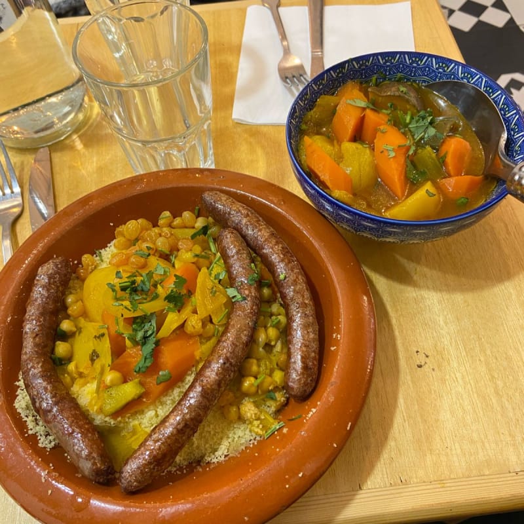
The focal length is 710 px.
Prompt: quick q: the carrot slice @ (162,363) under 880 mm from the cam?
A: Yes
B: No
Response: A

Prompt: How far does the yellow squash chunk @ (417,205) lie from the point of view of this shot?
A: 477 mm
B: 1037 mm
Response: A

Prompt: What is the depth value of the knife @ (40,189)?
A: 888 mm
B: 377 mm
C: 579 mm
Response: C

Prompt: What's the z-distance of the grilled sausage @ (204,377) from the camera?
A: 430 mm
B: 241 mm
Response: A

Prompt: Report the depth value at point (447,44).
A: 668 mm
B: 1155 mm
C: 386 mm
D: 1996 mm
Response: A

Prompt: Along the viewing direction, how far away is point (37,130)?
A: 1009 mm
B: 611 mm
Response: B

